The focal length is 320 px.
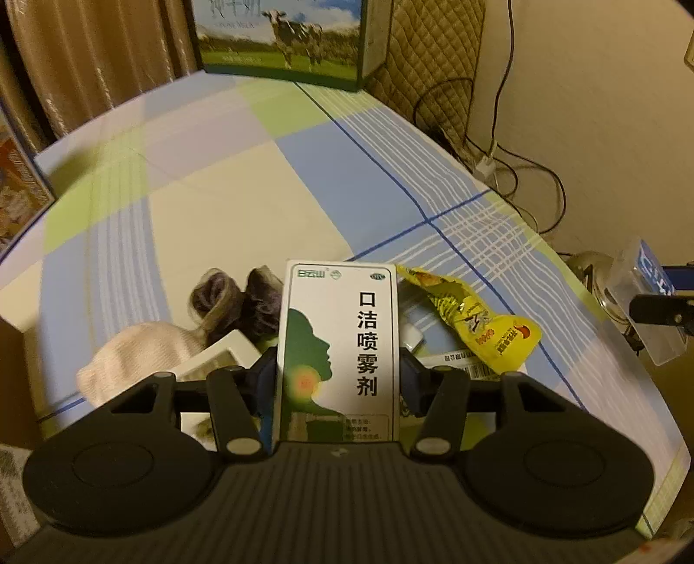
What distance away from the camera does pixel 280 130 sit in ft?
1.10

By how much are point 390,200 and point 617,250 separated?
0.64m

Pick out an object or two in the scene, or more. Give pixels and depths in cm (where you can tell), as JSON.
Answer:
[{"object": "yellow snack packet", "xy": [477, 321], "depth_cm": 17.4}, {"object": "white-and-green spray box", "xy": [341, 347], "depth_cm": 13.8}, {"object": "small white box", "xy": [217, 360]}, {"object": "dark hair scrunchie", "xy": [234, 303], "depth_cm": 17.5}]

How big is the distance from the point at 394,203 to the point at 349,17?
0.24m

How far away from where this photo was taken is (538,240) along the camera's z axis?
26.2cm

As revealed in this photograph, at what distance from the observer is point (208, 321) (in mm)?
170

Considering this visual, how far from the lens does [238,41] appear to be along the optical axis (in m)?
0.36

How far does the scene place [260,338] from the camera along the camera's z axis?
199mm

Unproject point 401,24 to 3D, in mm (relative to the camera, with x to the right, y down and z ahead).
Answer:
(118, -480, 478)

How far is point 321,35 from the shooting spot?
12.80 inches

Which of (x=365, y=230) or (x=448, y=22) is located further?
(x=448, y=22)

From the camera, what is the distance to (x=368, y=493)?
0.05 metres

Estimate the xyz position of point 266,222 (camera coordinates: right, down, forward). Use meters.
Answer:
(-0.061, -0.043, 0.263)

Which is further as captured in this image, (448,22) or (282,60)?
(448,22)

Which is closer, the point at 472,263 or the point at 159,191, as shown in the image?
the point at 472,263

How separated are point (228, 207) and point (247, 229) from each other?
0.03 m

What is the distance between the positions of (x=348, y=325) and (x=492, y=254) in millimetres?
171

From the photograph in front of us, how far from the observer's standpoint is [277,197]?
27.8cm
